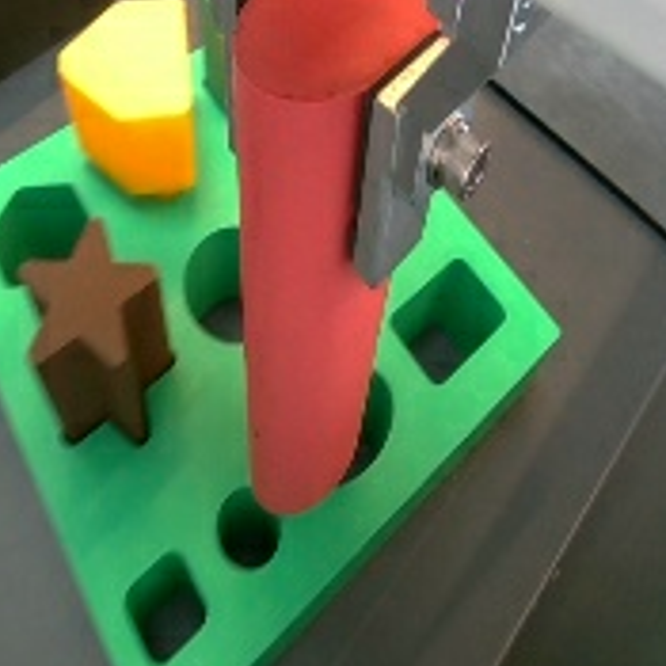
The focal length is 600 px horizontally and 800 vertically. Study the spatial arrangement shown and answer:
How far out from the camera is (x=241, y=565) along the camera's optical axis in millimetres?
286

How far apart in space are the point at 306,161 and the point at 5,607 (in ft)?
0.772

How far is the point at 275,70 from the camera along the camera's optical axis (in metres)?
0.121

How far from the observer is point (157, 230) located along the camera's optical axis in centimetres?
29.7

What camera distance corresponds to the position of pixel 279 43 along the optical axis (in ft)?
0.407

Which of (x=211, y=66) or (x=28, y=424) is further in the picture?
(x=211, y=66)

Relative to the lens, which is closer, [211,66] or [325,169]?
[325,169]

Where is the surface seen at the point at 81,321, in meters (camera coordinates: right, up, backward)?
(-0.094, 0.003, -0.216)

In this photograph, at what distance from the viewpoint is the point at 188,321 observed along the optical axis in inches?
10.98

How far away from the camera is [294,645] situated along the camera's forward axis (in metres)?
0.278

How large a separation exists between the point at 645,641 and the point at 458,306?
0.482 feet

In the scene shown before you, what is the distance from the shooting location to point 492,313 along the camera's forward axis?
12.31 inches

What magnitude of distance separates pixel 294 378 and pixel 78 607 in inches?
6.54

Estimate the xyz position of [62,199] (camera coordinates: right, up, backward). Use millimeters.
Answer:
(-146, 54, -308)

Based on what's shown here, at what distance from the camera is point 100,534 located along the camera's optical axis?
0.236 m

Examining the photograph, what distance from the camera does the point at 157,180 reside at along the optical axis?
0.944 ft

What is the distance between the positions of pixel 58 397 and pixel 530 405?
24.6cm

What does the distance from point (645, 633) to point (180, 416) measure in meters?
0.192

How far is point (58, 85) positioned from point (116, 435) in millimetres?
237

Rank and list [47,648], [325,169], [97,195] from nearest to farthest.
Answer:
[325,169] → [47,648] → [97,195]

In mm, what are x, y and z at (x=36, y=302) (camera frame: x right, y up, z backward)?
(-116, 9, -224)

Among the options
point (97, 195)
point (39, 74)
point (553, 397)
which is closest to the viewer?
point (97, 195)

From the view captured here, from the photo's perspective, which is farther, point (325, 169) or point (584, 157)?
point (584, 157)
